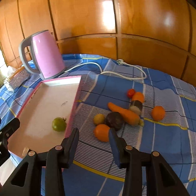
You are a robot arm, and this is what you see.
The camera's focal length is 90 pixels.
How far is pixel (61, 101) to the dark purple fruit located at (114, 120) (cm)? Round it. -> around 17 cm
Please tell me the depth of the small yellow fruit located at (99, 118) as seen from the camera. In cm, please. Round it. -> around 20 cm
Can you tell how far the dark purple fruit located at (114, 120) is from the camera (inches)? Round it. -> around 7 in
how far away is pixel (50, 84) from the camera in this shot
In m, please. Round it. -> around 0.34 m
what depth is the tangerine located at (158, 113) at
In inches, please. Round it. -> around 7 in
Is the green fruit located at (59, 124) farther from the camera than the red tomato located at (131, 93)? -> no
